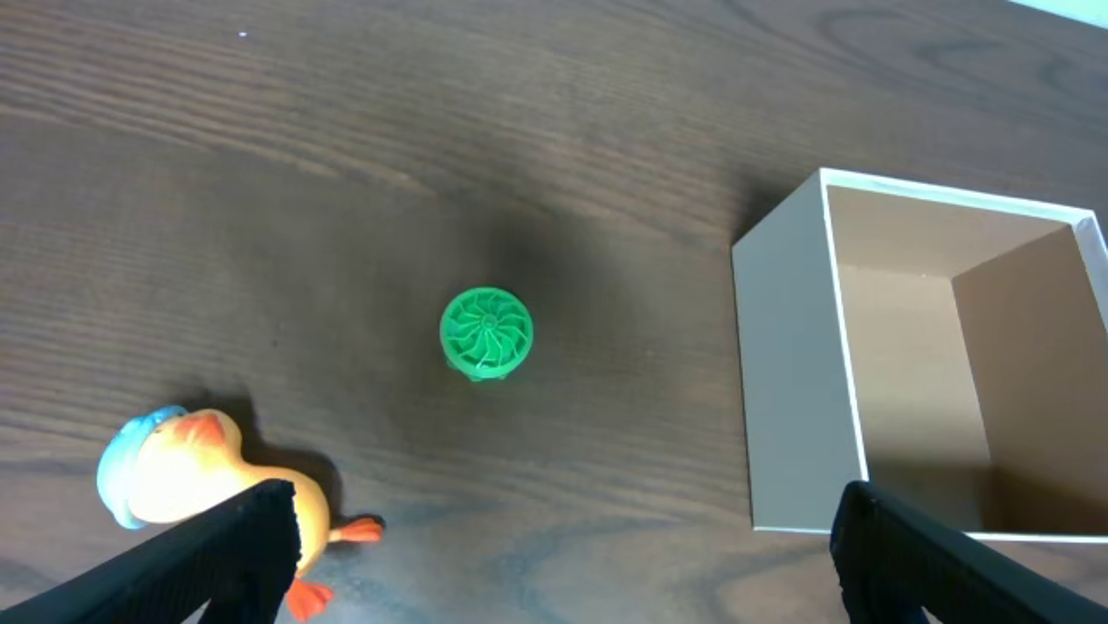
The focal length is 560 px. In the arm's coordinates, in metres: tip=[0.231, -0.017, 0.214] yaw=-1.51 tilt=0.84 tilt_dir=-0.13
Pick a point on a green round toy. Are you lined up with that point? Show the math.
Green round toy: pixel (487, 328)
Spot straight below the gripper: (465, 520)
Offset right in the picture ~ 0.003 m
Offset up in the picture ~ 0.098 m
Picture right, in the arm's axes = (cos(yaw), sin(yaw)) = (cos(-1.51), sin(-1.51)) = (0.061, -0.998)
Picture up, in the arm's axes = (-sin(yaw), cos(yaw)) = (0.998, 0.061)
Move = offset right * picture right + offset up * picture up = 0.003 * (0.061, -0.998) + 0.098 * (0.998, 0.061) = (0.098, 0.003) m
Target = tip + move = (0.231, -0.017) + (0.098, 0.003) = (0.329, -0.014) m
Distance to move = sqrt(0.098**2 + 0.003**2) = 0.098 m
Lined up (within 0.02 m)? 0.098 >= 0.02, so no
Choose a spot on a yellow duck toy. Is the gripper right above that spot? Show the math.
Yellow duck toy: pixel (170, 470)
Spot straight below the gripper: (465, 520)
Offset right in the picture ~ -0.132 m
Offset up in the picture ~ 0.017 m
Picture right, in the arm's axes = (cos(yaw), sin(yaw)) = (cos(-1.51), sin(-1.51)) = (0.061, -0.998)
Picture up, in the arm's axes = (-sin(yaw), cos(yaw)) = (0.998, 0.061)
Move = offset right * picture right + offset up * picture up = -0.132 * (0.061, -0.998) + 0.017 * (0.998, 0.061) = (0.009, 0.133) m
Target = tip + move = (0.231, -0.017) + (0.009, 0.133) = (0.240, 0.116) m
Distance to move = sqrt(0.009**2 + 0.133**2) = 0.133 m
Lined up (within 0.02 m)? 0.133 >= 0.02, so no
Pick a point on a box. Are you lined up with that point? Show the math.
Box: pixel (921, 288)
Spot straight below the gripper: (465, 520)
Offset right in the picture ~ 0.325 m
Offset up in the picture ~ 0.165 m
Picture right, in the arm's axes = (cos(yaw), sin(yaw)) = (cos(-1.51), sin(-1.51)) = (0.061, -0.998)
Picture up, in the arm's axes = (-sin(yaw), cos(yaw)) = (0.998, 0.061)
Move = offset right * picture right + offset up * picture up = 0.325 * (0.061, -0.998) + 0.165 * (0.998, 0.061) = (0.184, -0.314) m
Target = tip + move = (0.231, -0.017) + (0.184, -0.314) = (0.415, -0.331) m
Distance to move = sqrt(0.184**2 + (-0.314)**2) = 0.364 m
Lined up (within 0.02 m)? 0.364 >= 0.02, so no
